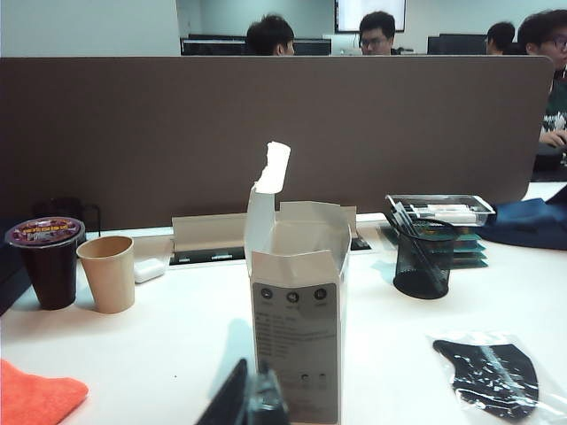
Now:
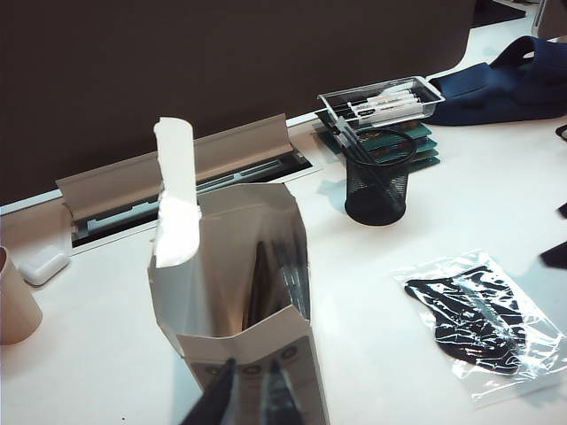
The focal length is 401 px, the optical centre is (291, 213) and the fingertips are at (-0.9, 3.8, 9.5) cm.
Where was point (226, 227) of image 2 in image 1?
[294, 233]
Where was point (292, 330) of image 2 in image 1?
[326, 273]
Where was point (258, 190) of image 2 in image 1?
[322, 209]
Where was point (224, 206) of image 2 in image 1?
[296, 217]
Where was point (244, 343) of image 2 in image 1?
[293, 267]
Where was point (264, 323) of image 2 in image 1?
[310, 255]
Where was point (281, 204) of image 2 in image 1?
[337, 224]
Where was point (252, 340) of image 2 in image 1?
[298, 266]
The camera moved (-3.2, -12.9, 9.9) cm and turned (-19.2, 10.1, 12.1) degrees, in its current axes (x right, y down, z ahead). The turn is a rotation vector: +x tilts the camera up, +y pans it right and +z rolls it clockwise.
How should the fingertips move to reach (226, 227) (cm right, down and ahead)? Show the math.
Same point in image 1: (294, 233)
Lens distortion: small
Corrected for the turn = (294, 233) rotated by (19.2, -10.1, -12.1) degrees = (211, 102)
Disparity in y = 102 − 227 = -125 px
Pixels from centre = 102 − 213 = -111 px
Depth = (focal length × move down − pixels from centre × move ahead) / disparity = (401 × (-12.9) − (-111) × 9.9) / (-125) = (-5172.9 − (-1098.9)) / (-125) = -4074 / (-125) = 32.6 cm
Right of the camera = (x − centre x) × depth / focal length = (226 − 291) × 32.6 / 401 = -5.3 cm
Down from the camera = (y − centre y) × depth / focal length = (227 − 213) × 32.6 / 401 = 1.1 cm
From the fingertips = (right, down, depth) − fingertips = (-5.3, 1.1, 32.6) − (-0.9, 3.8, 9.5) = (-4.4, -2.7, 23.1) cm
If I closed now, would that point be between the fingertips? no
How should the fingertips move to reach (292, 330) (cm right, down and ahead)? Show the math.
Same point in image 1: (326, 273)
Lens distortion: small
Corrected for the turn = (326, 273) rotated by (19.2, -10.1, -12.1) degrees = (252, 137)
Disparity in y = 137 − 330 = -193 px
Pixels from centre = 137 − 213 = -76 px
Depth = (focal length × move down − pixels from centre × move ahead) / disparity = (401 × (-12.9) − (-76) × 9.9) / (-193) = (-5172.9 − (-752.4)) / (-193) = -4420.5 / (-193) = 22.9 cm
Right of the camera = (x − centre x) × depth / focal length = (292 − 291) × 22.9 / 401 = 0.1 cm
Down from the camera = (y − centre y) × depth / focal length = (330 − 213) × 22.9 / 401 = 6.7 cm
From the fingertips = (right, down, depth) − fingertips = (0.1, 6.7, 22.9) − (-0.9, 3.8, 9.5) = (1.0, 2.9, 13.4) cm
If I closed now, would that point be between the fingertips? no
